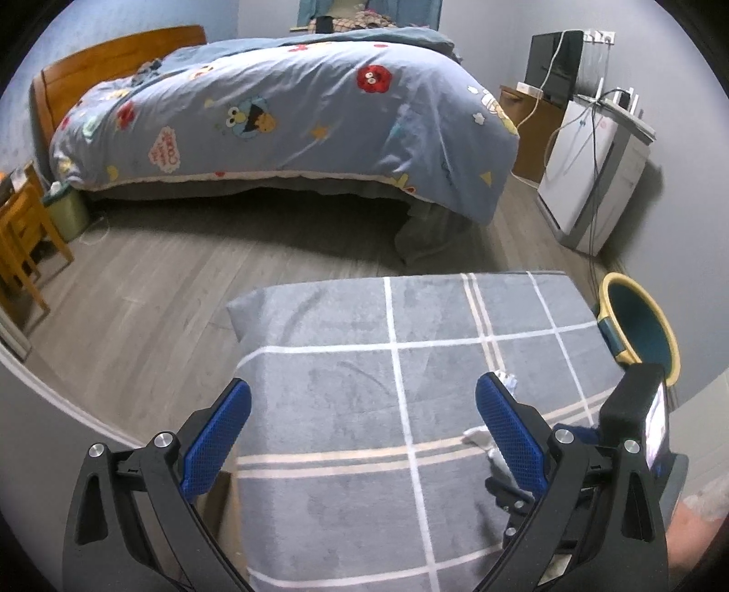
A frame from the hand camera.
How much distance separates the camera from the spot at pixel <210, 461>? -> Around 6.9 cm.
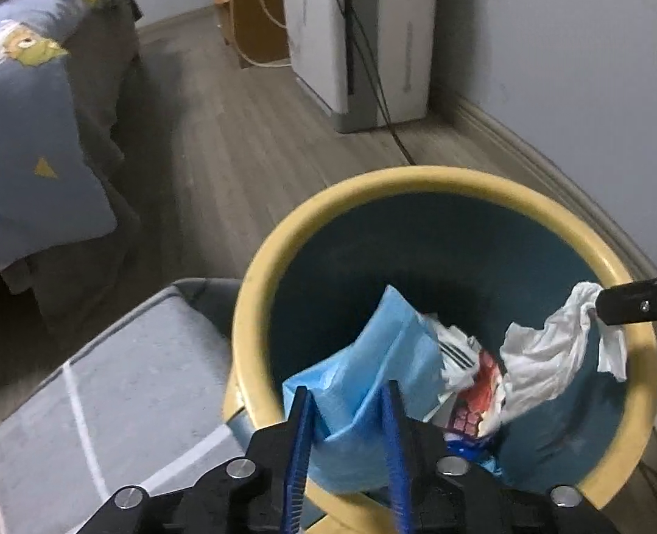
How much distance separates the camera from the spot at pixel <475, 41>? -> Around 64.6 cm.
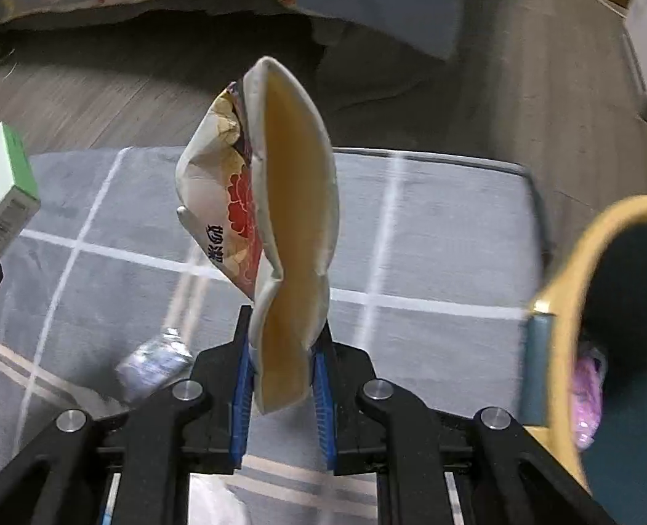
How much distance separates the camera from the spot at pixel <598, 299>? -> Around 31.2 cm.
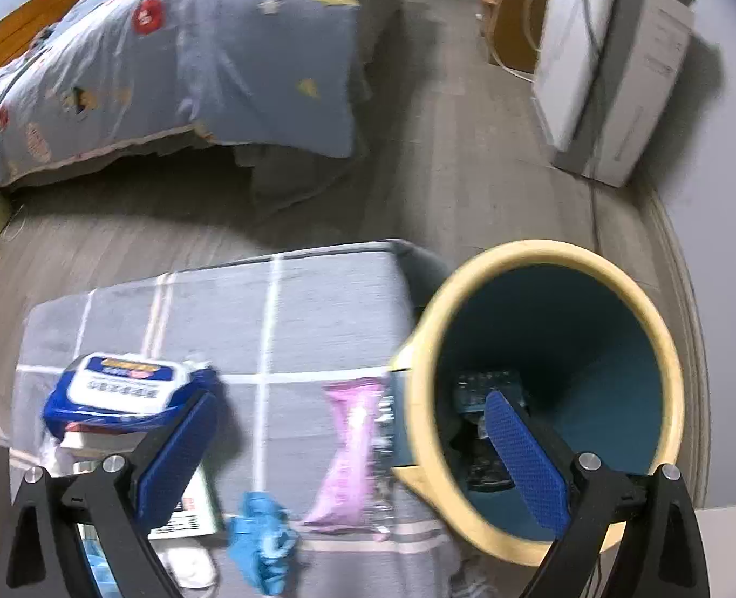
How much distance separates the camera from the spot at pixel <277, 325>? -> Around 27.0 cm.
